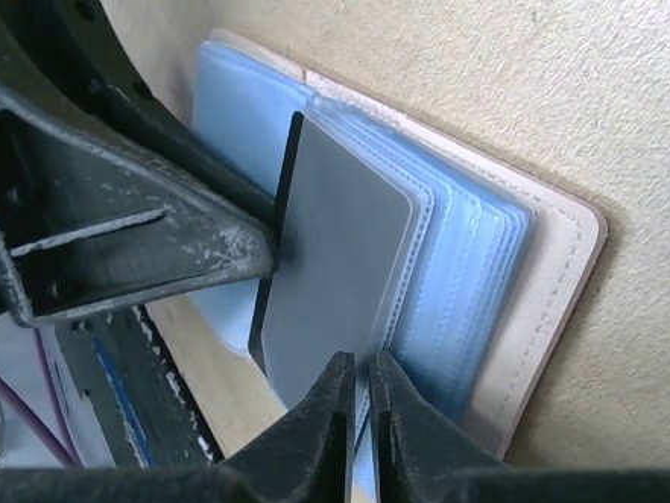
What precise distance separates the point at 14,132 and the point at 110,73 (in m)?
0.04

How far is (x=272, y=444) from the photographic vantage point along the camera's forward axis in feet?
0.28

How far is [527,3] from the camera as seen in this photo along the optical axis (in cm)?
12.0

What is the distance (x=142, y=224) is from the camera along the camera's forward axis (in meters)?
0.18

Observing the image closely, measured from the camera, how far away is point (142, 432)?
1.047 ft

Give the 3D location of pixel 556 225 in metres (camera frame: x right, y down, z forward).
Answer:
(0.043, -0.005, 0.115)

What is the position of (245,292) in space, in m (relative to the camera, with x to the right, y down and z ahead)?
(-0.030, 0.014, 0.202)

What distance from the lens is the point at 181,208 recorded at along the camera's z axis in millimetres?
170

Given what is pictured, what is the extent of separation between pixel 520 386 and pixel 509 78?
65mm

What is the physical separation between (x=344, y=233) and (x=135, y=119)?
84 millimetres

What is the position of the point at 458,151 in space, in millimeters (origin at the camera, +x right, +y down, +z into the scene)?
(28, -22, 135)

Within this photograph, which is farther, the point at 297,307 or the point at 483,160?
the point at 297,307

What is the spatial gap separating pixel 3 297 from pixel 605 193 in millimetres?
173

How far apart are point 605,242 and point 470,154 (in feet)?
0.12

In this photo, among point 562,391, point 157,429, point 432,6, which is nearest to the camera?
point 562,391

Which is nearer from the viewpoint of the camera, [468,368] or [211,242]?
[468,368]

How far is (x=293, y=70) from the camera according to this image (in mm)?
184

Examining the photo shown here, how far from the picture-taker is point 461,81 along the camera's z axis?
0.442ft

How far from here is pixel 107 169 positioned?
17.4 cm

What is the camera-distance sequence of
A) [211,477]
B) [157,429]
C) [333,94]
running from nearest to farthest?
[211,477]
[333,94]
[157,429]

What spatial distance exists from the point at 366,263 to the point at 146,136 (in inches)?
3.48

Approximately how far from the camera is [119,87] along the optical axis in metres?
0.20

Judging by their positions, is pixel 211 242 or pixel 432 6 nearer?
pixel 432 6
